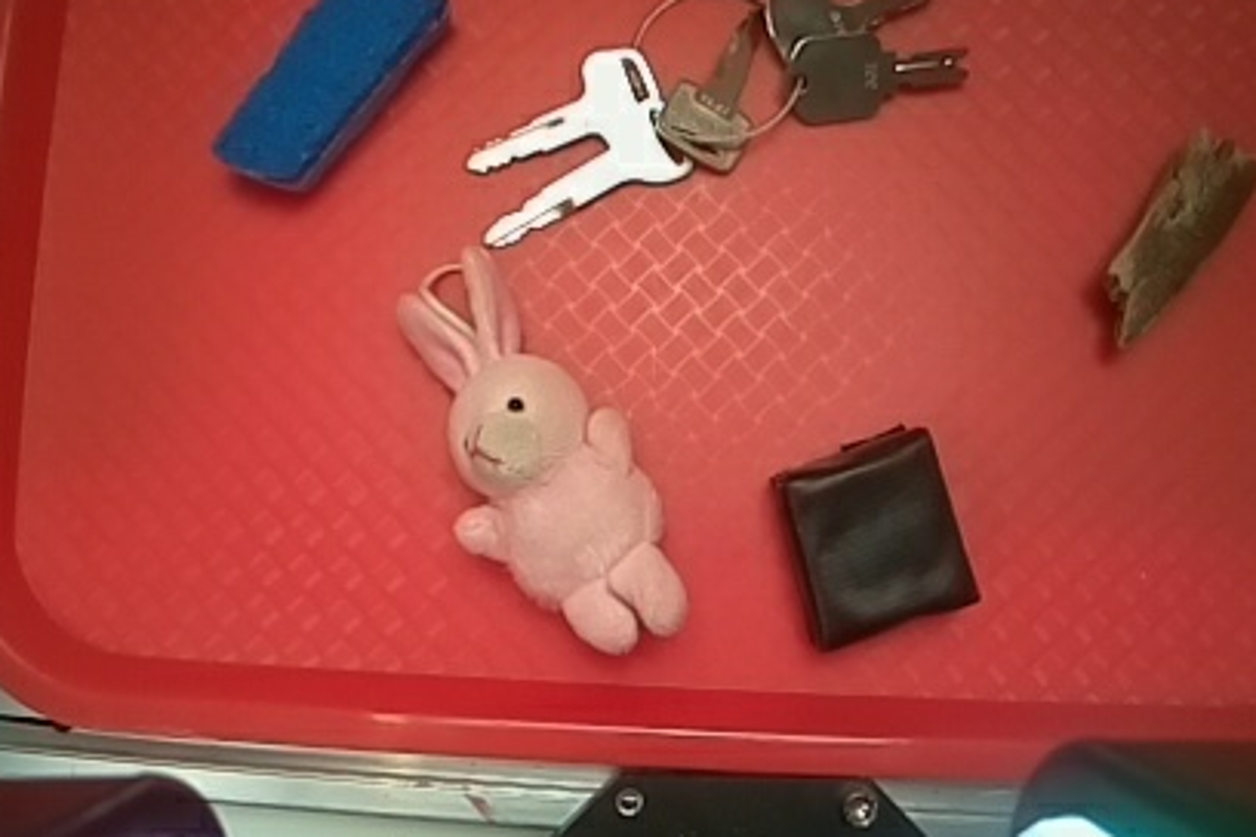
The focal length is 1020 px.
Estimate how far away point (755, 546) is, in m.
0.284
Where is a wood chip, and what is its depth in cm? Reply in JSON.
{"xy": [1186, 235], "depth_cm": 27.9}
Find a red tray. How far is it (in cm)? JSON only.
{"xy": [121, 610], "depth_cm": 29.1}
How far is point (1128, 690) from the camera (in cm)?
28.0
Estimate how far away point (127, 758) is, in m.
0.289
